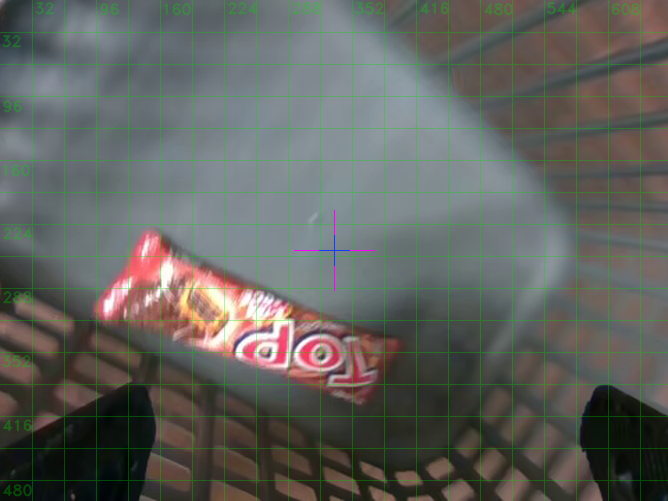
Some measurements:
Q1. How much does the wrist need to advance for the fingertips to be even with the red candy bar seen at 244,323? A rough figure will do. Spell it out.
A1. Six inches

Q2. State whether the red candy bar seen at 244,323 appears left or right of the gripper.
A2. Left

